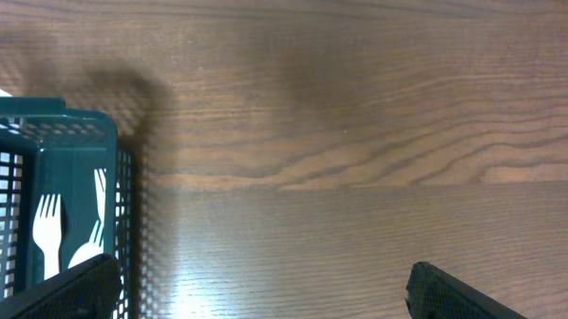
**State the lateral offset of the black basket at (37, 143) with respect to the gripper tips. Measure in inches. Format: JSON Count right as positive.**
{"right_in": -8.7}

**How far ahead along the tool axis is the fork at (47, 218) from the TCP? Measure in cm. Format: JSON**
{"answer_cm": 18.0}

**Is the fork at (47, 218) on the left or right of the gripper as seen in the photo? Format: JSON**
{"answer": "left"}

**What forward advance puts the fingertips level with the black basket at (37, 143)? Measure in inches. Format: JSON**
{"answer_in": 8.3}

